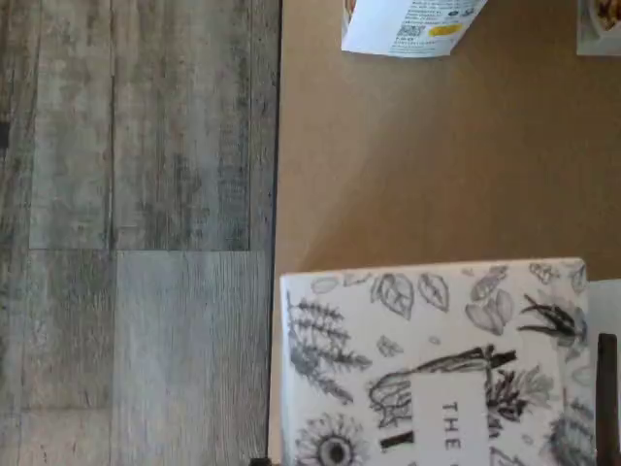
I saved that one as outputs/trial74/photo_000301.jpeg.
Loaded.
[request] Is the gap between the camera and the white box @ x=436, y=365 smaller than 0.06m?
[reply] no
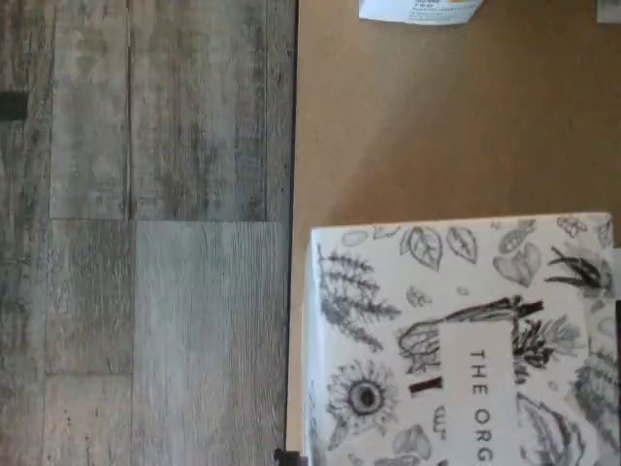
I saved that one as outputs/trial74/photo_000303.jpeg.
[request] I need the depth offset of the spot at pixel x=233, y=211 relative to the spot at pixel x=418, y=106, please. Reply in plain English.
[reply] Measured from the camera, the spot at pixel x=233, y=211 sits behind the spot at pixel x=418, y=106 by 0.068m.
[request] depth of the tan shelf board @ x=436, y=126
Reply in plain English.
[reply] The distance between the camera and the tan shelf board @ x=436, y=126 comes out to 0.306m.
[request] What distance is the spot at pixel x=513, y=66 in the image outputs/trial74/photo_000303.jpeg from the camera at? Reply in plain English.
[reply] The estimated depth of the spot at pixel x=513, y=66 in the image outputs/trial74/photo_000303.jpeg from the camera is 0.309m.
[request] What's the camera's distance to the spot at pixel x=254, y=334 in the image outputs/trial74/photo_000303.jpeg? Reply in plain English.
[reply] Measured from the camera, the spot at pixel x=254, y=334 in the image outputs/trial74/photo_000303.jpeg is 0.372m away.
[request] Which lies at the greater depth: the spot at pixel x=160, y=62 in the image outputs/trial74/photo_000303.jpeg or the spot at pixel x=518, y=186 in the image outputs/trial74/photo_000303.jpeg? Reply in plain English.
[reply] Of the two, the spot at pixel x=160, y=62 in the image outputs/trial74/photo_000303.jpeg and the spot at pixel x=518, y=186 in the image outputs/trial74/photo_000303.jpeg, the farther is the spot at pixel x=160, y=62 in the image outputs/trial74/photo_000303.jpeg.
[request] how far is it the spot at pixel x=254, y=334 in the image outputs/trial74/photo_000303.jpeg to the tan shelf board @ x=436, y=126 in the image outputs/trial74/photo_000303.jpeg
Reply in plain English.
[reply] Straight-line distance, the spot at pixel x=254, y=334 in the image outputs/trial74/photo_000303.jpeg to the tan shelf board @ x=436, y=126 in the image outputs/trial74/photo_000303.jpeg: 0.170m.
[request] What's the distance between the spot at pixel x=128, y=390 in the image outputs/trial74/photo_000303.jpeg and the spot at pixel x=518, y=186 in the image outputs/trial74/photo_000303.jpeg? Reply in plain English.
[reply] The segment joining the spot at pixel x=128, y=390 in the image outputs/trial74/photo_000303.jpeg and the spot at pixel x=518, y=186 in the image outputs/trial74/photo_000303.jpeg has a length of 0.260m.
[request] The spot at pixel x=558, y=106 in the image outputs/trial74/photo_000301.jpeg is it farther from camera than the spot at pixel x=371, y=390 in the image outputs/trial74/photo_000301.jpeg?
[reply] yes
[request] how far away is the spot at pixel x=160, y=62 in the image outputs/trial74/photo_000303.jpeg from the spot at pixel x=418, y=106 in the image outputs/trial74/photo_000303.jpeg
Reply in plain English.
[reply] The actual distance between the spot at pixel x=418, y=106 in the image outputs/trial74/photo_000303.jpeg and the spot at pixel x=160, y=62 in the image outputs/trial74/photo_000303.jpeg is close to 0.174m.
